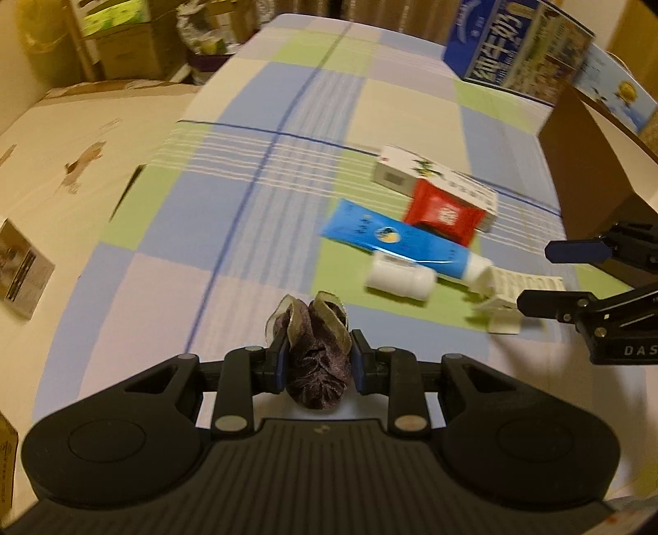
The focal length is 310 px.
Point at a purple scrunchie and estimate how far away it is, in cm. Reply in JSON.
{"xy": [317, 371], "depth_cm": 13.3}
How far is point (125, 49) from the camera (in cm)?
71.0
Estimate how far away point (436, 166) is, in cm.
27.4
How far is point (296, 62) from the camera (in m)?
0.391
